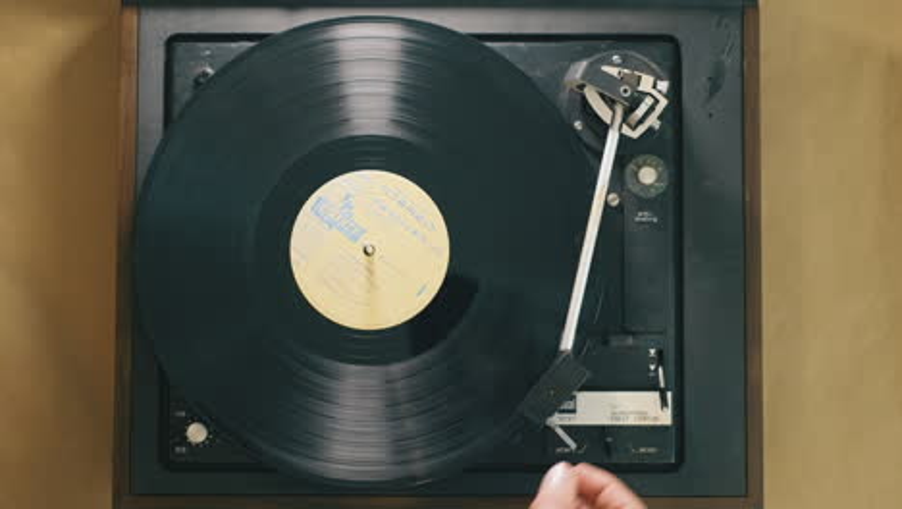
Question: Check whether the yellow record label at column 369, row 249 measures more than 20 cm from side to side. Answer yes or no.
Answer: no

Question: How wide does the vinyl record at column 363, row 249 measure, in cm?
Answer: approximately 29.6 cm

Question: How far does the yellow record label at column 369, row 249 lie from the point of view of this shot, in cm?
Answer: approximately 90.1 cm

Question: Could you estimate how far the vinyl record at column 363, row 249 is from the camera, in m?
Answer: approximately 0.904 m

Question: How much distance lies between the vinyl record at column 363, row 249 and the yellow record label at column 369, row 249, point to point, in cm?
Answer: approximately 0.5 cm

